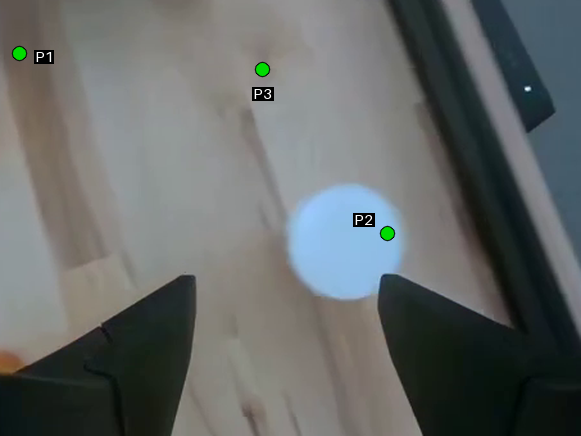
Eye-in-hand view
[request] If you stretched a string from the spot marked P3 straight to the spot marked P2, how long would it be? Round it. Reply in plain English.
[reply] Best guess: 5 inches.
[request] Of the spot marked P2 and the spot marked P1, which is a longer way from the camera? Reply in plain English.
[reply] The spot marked P1 is farther.
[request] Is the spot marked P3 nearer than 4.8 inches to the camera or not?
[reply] no
